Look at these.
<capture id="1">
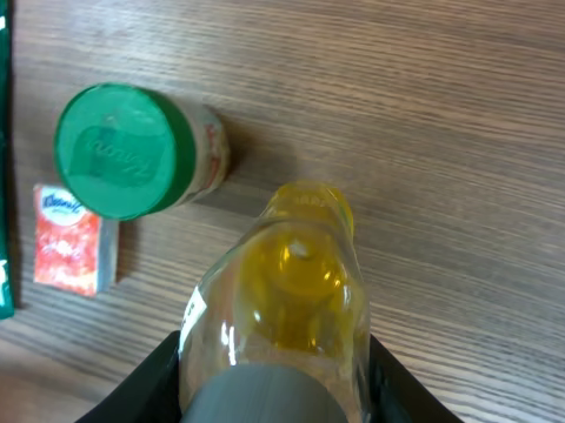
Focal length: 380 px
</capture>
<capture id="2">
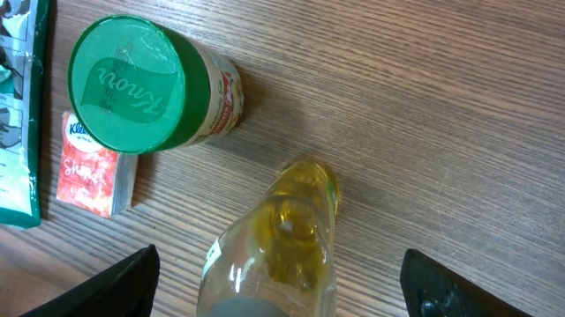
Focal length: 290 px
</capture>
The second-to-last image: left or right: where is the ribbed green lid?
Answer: Left.
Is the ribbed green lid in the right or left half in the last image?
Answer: Left.
